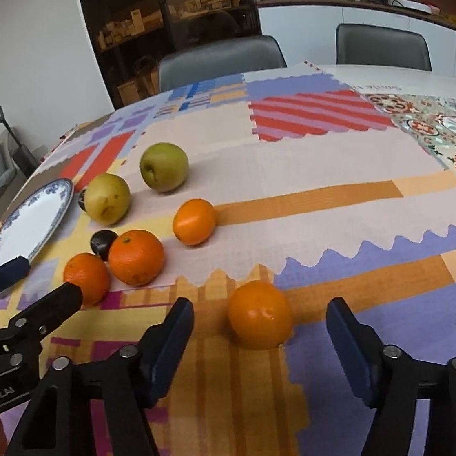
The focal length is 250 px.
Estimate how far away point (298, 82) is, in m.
0.450
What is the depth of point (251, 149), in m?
0.269
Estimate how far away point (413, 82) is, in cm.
44.8
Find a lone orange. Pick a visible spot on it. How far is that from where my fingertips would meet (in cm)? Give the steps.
Where the fingertips would meet: at (262, 303), depth ≈ 12.9 cm
Lone orange: at (260, 315), depth ≈ 11.7 cm
Forward = object depth - fingertip depth = 11.7 - 12.9 = -1.2 cm
Right of the fingertips ≈ -0.1 cm
Down from the fingertips ≈ 0.2 cm
Total distance = sqrt(forward^2 + right^2 + down^2) = sqrt((-1.2)^2 + (-0.1)^2 + 0.2^2) = 1.2 cm
